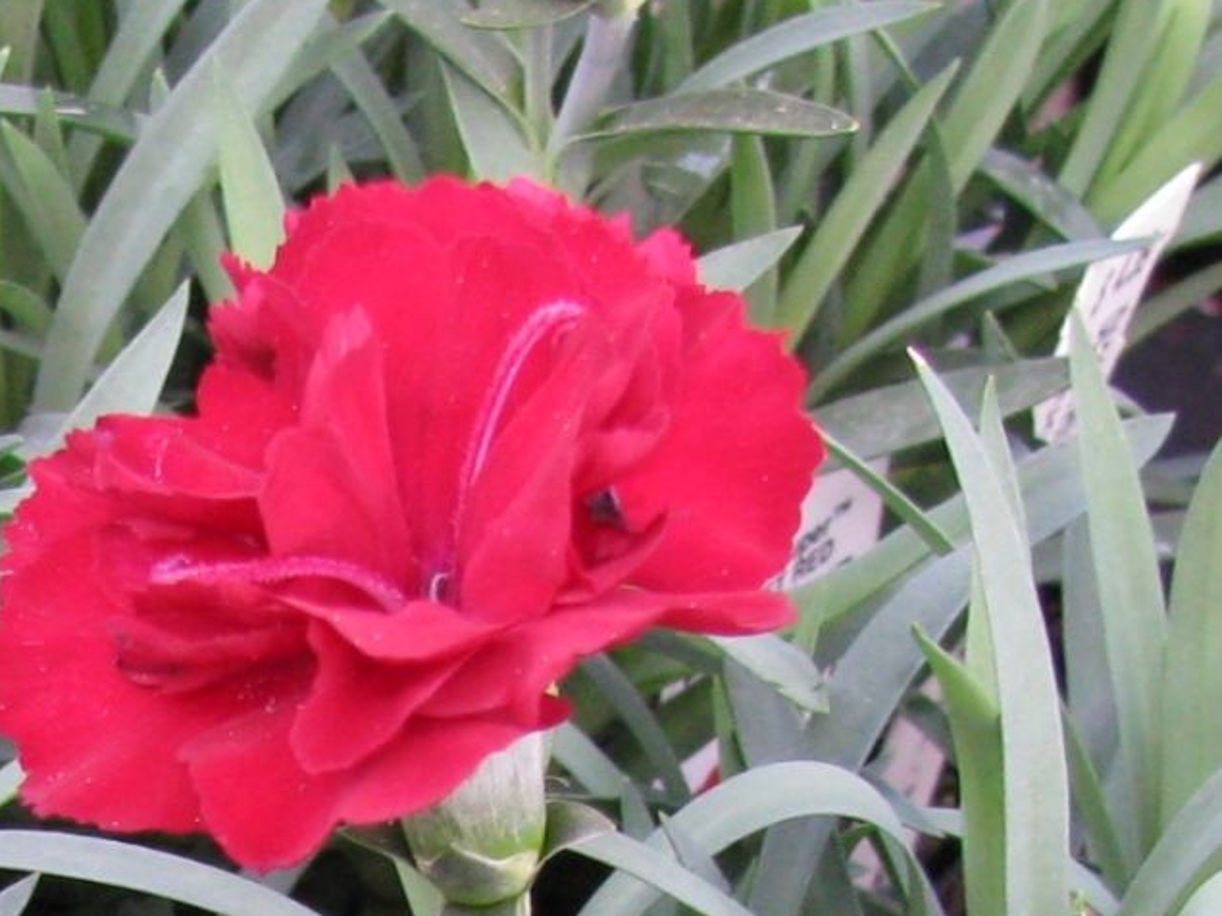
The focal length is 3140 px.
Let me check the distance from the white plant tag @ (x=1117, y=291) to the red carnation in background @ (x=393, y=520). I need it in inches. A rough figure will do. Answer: 5 inches
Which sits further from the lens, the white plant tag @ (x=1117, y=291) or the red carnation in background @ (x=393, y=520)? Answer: the white plant tag
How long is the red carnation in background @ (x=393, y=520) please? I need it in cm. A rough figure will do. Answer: 5 centimeters
